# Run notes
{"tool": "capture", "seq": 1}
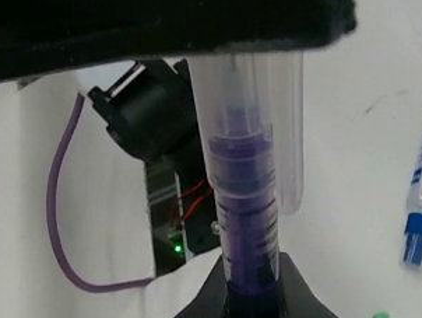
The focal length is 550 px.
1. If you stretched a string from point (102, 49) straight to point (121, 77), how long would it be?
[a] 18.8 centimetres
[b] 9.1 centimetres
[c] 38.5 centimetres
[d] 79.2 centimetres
c
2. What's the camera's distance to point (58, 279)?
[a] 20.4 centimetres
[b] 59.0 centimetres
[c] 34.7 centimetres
b
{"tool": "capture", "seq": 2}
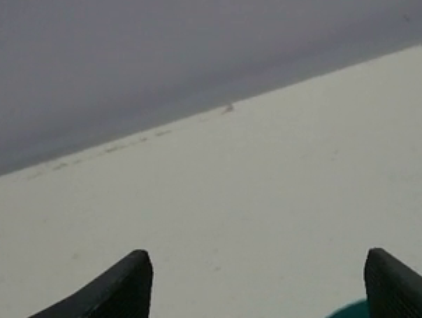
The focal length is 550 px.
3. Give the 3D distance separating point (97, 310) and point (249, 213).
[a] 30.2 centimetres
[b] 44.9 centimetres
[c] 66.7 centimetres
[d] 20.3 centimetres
b
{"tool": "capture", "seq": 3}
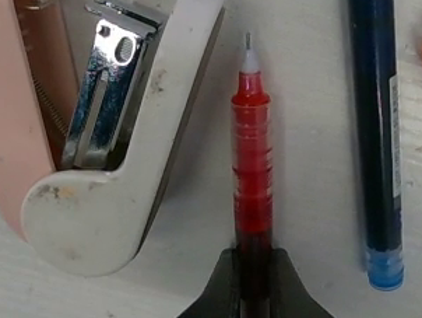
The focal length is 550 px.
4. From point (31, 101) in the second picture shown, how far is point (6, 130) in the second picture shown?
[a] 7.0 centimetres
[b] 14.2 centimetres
a
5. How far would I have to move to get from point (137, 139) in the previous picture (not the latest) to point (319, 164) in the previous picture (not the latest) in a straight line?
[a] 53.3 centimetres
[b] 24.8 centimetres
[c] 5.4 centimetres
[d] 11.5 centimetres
b
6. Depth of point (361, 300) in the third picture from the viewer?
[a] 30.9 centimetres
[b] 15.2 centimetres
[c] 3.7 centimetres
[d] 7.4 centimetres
b
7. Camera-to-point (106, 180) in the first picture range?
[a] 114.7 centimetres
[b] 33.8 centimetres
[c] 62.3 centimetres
c
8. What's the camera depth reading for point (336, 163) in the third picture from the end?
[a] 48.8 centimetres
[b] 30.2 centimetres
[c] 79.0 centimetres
a
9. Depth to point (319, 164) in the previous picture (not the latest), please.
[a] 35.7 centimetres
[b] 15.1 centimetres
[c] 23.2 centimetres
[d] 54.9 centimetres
d
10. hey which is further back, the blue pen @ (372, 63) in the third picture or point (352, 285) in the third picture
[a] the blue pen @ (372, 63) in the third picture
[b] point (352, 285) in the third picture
b
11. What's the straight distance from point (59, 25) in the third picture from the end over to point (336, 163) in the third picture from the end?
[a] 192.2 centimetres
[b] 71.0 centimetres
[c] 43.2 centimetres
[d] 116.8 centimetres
c
